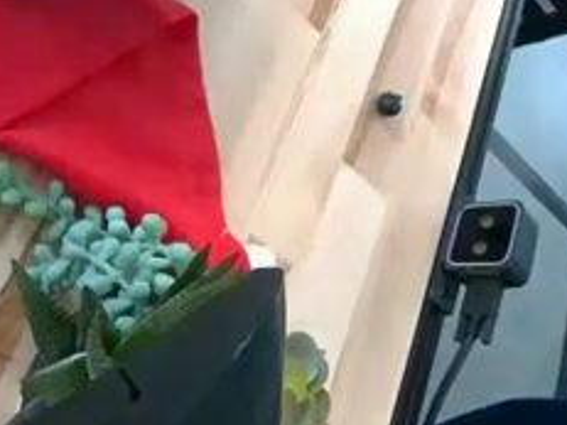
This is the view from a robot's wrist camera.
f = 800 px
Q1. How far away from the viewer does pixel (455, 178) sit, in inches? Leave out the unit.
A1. 20.6

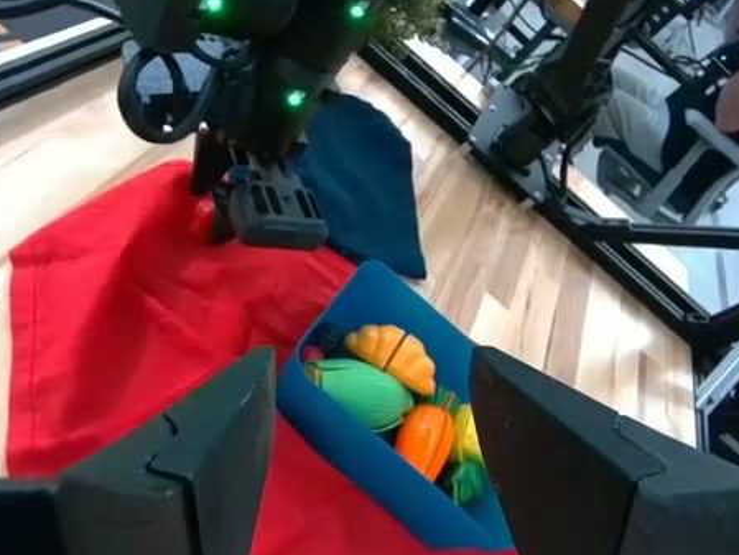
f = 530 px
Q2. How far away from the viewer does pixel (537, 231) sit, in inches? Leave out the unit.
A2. 27.7

